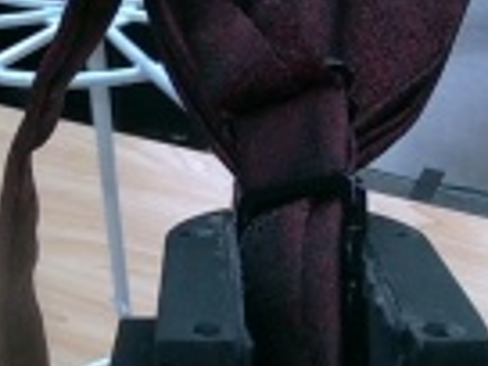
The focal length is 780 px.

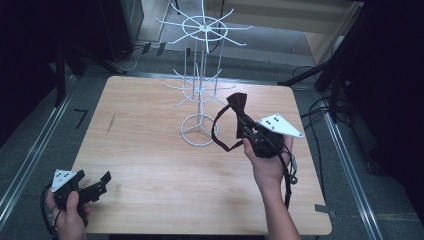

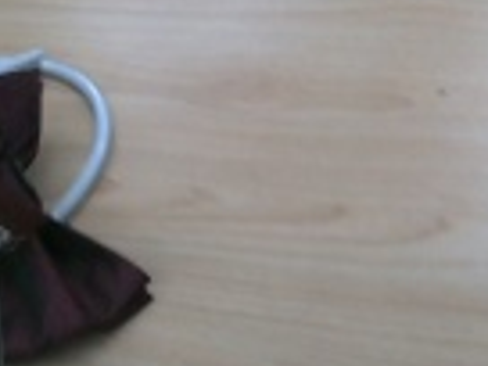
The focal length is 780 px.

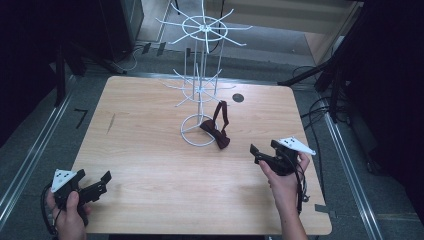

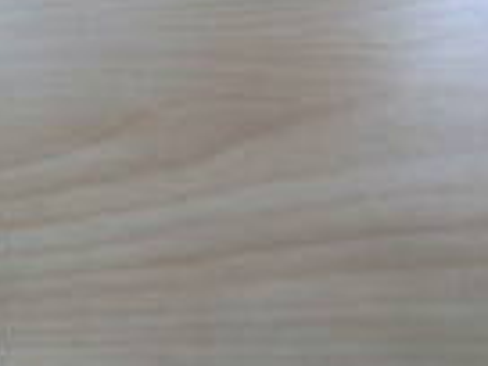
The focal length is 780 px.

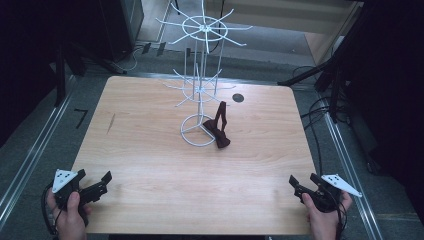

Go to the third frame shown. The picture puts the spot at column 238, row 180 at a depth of 0.27 metres.
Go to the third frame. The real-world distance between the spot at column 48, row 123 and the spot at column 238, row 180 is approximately 0.09 metres.
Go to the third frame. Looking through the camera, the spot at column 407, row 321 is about 0.22 metres away.
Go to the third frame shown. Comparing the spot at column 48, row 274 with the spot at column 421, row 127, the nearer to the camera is the spot at column 48, row 274.
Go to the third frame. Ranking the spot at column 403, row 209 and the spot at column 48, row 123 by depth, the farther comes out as the spot at column 48, row 123.
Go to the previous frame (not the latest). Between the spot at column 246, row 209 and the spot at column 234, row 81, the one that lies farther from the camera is the spot at column 234, row 81.
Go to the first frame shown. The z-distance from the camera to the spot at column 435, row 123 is 1.97 metres.
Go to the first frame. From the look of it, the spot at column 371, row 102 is 0.11 metres from the camera.
